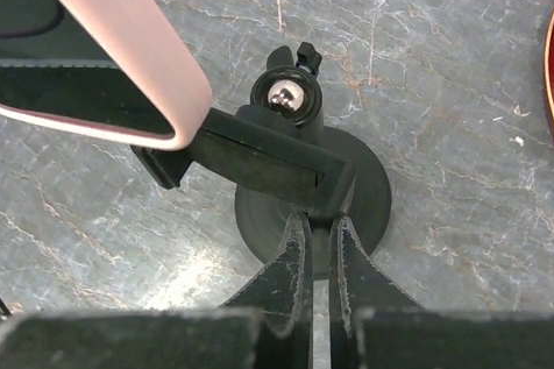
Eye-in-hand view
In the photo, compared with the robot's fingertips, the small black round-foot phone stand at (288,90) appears higher.
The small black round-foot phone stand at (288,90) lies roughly 6 centimetres from the fingertips.
